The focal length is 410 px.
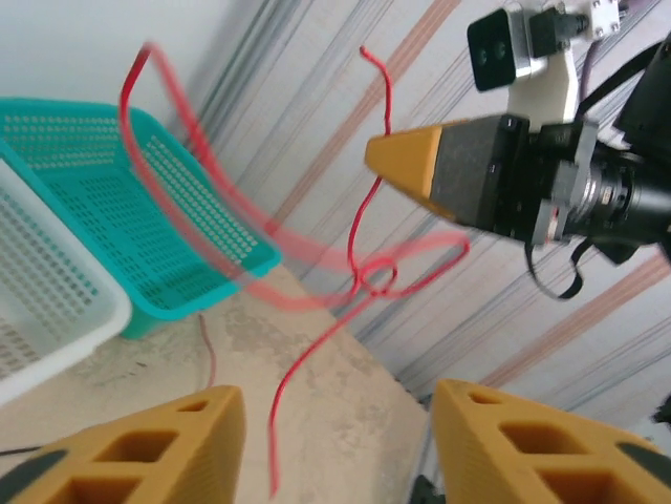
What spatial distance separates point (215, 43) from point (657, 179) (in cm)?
78.5

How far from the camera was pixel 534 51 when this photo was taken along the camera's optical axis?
223 millimetres

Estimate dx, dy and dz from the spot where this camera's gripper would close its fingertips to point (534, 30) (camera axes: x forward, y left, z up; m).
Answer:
(0.126, -0.109, 0.153)

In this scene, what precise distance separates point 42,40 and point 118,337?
41.5cm

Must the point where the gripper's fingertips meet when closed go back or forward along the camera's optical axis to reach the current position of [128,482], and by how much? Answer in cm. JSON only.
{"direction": "back", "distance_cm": 3.5}

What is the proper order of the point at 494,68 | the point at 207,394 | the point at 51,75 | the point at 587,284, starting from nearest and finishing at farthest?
the point at 207,394
the point at 494,68
the point at 51,75
the point at 587,284

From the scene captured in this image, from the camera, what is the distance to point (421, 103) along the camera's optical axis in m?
0.698

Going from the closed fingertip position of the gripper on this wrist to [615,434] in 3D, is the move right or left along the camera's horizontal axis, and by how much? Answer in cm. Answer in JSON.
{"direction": "right", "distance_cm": 4.5}

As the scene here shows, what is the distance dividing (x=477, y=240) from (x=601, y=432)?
69.1 centimetres

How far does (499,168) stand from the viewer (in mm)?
223

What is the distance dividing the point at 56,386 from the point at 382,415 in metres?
0.474

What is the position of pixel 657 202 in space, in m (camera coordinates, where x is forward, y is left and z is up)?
(0.245, -0.198, 0.029)

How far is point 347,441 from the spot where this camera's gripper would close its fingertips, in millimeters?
557

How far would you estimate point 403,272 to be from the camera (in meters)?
0.787

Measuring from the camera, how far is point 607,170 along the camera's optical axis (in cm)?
23.8

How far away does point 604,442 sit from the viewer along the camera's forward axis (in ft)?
0.203

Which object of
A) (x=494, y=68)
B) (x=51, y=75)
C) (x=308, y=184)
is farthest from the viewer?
(x=308, y=184)

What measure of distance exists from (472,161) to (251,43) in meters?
0.685

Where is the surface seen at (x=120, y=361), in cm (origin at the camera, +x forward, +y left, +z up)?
(46.5, 24.2, -12.8)

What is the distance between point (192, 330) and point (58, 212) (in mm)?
224

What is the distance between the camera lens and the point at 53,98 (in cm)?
62.8

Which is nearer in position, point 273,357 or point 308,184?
point 273,357

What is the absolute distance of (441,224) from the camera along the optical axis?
73.6cm

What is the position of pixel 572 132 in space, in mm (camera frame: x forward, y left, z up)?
(201, -120, 58)

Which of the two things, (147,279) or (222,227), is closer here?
(147,279)

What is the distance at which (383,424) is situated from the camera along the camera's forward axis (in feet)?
2.182

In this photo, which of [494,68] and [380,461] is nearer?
[494,68]
